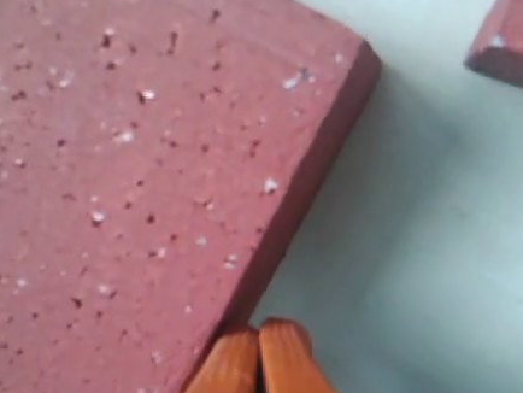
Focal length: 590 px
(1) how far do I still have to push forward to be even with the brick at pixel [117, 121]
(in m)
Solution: 0.007 m.
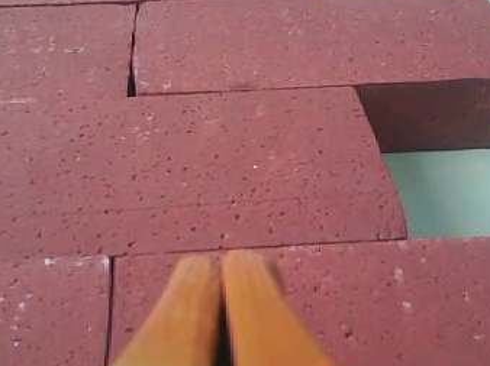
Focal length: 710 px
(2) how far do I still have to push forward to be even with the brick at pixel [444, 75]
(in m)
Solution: 0.279 m.
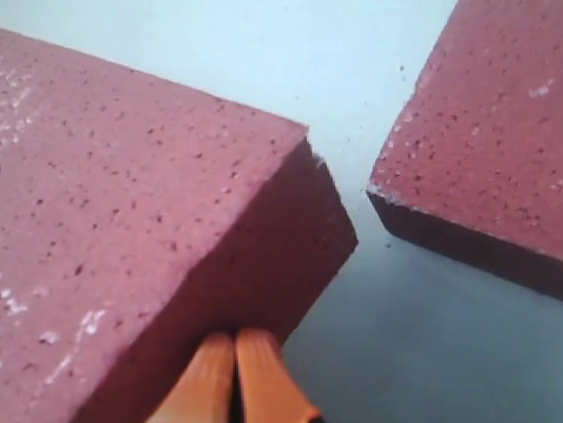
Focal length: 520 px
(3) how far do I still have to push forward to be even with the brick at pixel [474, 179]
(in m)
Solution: 0.073 m.
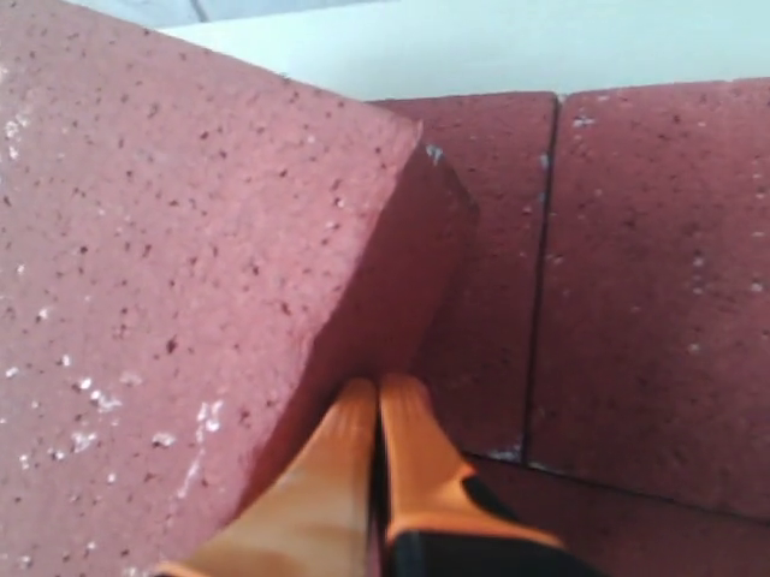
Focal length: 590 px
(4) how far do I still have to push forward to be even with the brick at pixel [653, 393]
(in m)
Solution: 0.035 m.
